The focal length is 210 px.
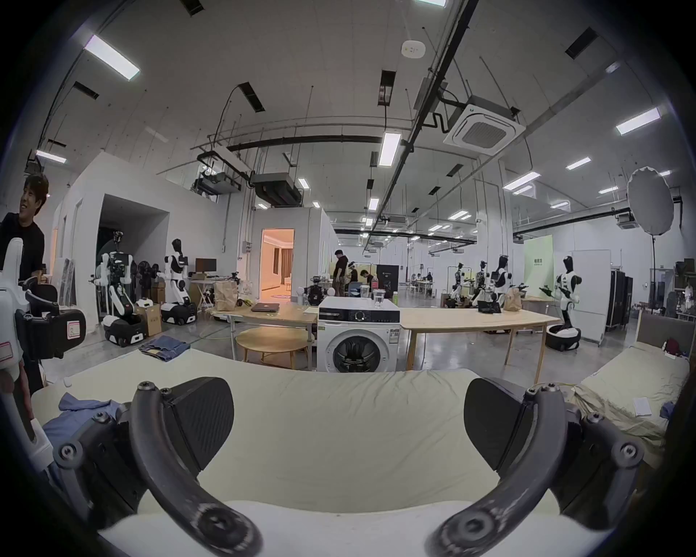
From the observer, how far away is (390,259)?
8.059 m

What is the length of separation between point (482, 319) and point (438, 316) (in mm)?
411

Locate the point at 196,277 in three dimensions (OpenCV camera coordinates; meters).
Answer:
(-3.765, -0.018, 4.242)

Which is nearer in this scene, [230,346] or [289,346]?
[289,346]

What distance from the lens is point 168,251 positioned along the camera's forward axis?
3.626 metres

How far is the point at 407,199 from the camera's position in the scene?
27.124 feet

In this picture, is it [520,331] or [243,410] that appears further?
[520,331]

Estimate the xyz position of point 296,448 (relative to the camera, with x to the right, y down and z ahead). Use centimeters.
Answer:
(-15.2, 50.2, 46.1)

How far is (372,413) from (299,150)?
24.300 ft

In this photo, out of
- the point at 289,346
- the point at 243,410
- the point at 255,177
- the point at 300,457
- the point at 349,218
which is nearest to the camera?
the point at 300,457

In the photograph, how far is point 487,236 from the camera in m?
5.379

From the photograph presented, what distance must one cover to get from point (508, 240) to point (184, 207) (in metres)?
9.339

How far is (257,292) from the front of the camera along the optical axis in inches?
248.32

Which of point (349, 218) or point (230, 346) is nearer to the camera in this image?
point (230, 346)

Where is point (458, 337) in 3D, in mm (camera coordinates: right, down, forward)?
(2059, 1093, 3415)

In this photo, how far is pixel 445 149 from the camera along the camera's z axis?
5.211 meters

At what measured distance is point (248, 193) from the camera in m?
5.726

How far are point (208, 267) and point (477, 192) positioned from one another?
339.38 inches

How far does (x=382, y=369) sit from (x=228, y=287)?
1398 mm

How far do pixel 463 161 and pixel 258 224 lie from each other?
7.351m

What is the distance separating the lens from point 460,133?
2297 millimetres

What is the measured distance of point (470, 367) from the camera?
214.8 cm

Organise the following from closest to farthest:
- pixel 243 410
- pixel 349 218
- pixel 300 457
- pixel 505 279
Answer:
pixel 300 457, pixel 243 410, pixel 505 279, pixel 349 218
